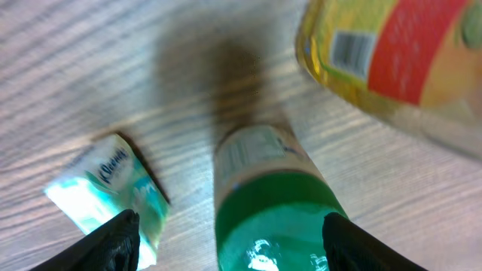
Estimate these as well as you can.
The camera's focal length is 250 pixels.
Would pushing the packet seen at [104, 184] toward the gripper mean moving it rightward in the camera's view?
Yes
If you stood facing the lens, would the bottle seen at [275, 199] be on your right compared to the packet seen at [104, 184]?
No
